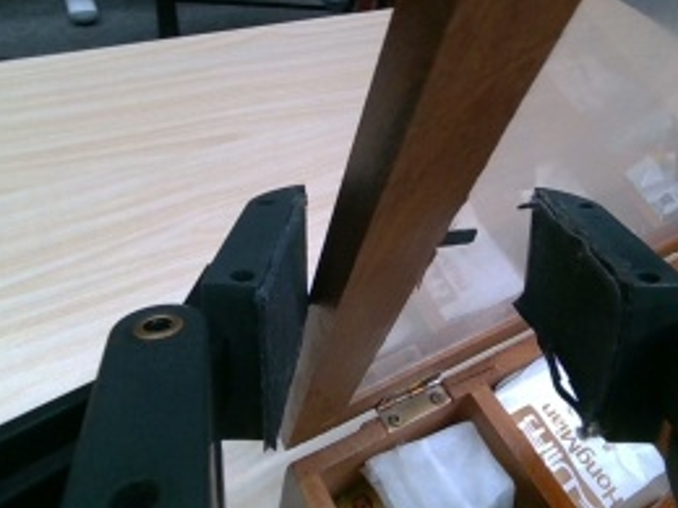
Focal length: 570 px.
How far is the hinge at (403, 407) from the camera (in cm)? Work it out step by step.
Physical span ~ 2.2 cm
Edges: (382, 419), (443, 388)
Apparent span = sqrt((443 - 382)**2 + (419 - 388)**2) = 68 px
Distance from the camera = focal length * physical span / apparent span = 570 * 2.2 / 68 = 18.4 cm
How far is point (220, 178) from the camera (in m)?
0.306
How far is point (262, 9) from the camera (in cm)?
158.0
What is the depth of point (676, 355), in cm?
7.2
